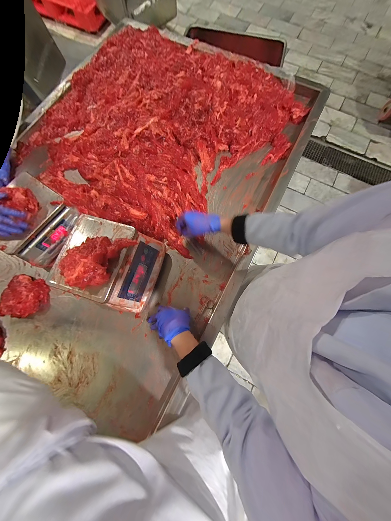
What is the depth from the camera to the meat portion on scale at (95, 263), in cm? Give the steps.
Edges: (65, 284), (136, 241)
Actual span parallel to the image plane ≈ 20.5 cm
Span in the image = √((136 − 65)² + (284 − 241)²) = 83 px
Focal length ≈ 170 px
Distance from the camera = focal length × actual span ÷ span in the image = 170 × 20.5 ÷ 83 = 42.0 cm
